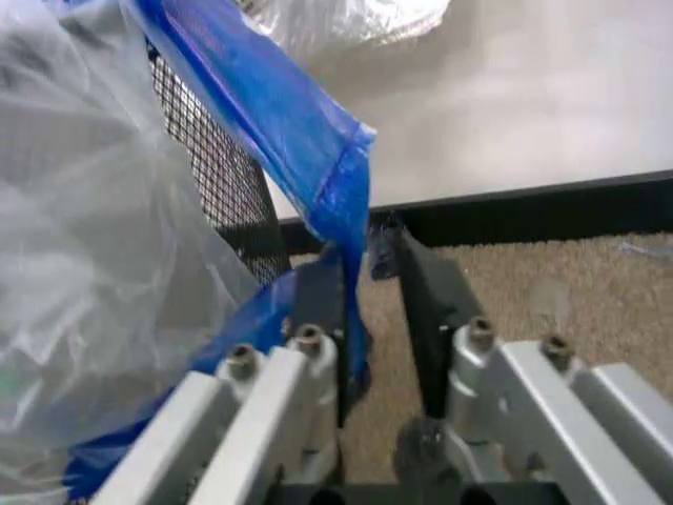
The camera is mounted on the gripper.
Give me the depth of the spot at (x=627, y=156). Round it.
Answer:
About 31 centimetres
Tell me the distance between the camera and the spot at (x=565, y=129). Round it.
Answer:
About 33 centimetres
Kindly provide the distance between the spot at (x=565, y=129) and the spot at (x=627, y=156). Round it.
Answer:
About 6 centimetres
